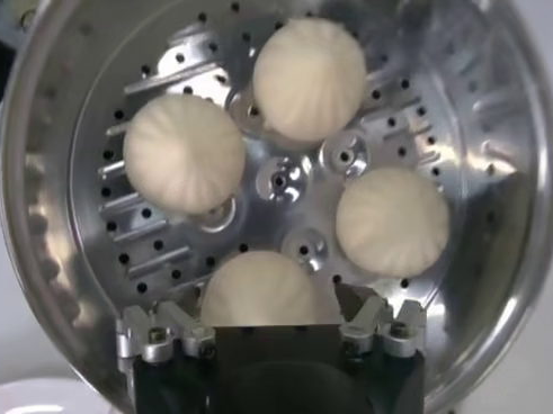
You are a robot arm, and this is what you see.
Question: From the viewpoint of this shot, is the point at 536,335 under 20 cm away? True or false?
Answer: False.

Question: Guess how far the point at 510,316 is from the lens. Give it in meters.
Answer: I'd estimate 0.204 m.

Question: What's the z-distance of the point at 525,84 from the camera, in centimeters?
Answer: That's 21.8 cm.

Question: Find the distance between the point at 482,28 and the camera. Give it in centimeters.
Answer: Roughly 22.5 cm from the viewpoint.

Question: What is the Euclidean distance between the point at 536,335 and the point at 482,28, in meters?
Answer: Roughly 0.376 m.

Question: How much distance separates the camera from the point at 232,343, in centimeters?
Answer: Around 15.2 cm.

